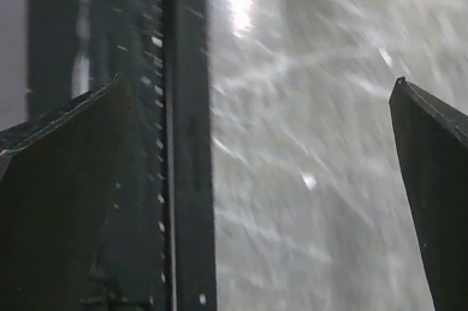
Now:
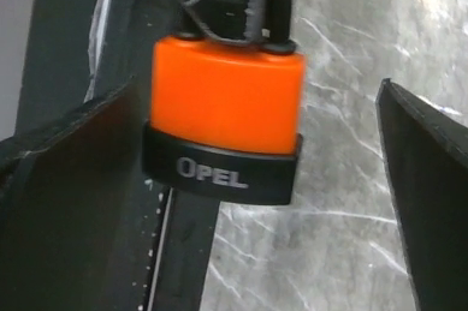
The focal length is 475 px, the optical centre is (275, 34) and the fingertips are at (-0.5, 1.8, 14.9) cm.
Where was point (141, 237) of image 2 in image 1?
[148, 131]
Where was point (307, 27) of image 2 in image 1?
out of view
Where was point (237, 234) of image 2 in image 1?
[231, 105]
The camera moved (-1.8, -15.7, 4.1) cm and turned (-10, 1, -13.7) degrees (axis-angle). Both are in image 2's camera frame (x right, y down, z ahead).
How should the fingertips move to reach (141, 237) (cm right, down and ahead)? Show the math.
Same point in image 1: (148, 131)
Lens distortion: small
Without the rotation = (148, 131) rotated by (10, -1, 13.7) degrees = (132, 15)
Parallax in y = 15 - 237 = -222 px
Pixels from centre = 15 - 34 = -19 px
Depth = (focal length * move down - pixels from centre * move ahead) / parallax = (475 * (-15.7) - (-19) * 4.1) / (-222) = (-7457.5 - (-77.9)) / (-222) = -7379.6 / (-222) = 33.2 cm
Right of the camera ≈ -9.5 cm
Down from the camera ≈ 14.3 cm
Offset = (right, down, depth) - fingertips = (-9.5, 14.3, 33.2) - (-0.5, 1.8, 14.9) = (-9.0, 12.5, 18.3) cm
Is that point where the fingertips would close? no
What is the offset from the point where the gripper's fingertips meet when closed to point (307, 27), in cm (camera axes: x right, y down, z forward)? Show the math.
Same point in image 1: out of view, so can't triangulate
Estimated depth ≈ 31.2 cm
Right of the camera = (x - centre x) * depth / focal length = (307 - 275) * 31.2 / 475 = 2.1 cm
Down from the camera = (y - centre y) * depth / focal length = (27 - 34) * 31.2 / 475 = -0.5 cm
Offset = (right, down, depth) - fingertips = (2.1, -0.5, 31.2) - (-0.5, 1.8, 14.9) = (2.6, -2.3, 16.3) cm
Is that point where the fingertips would close? no
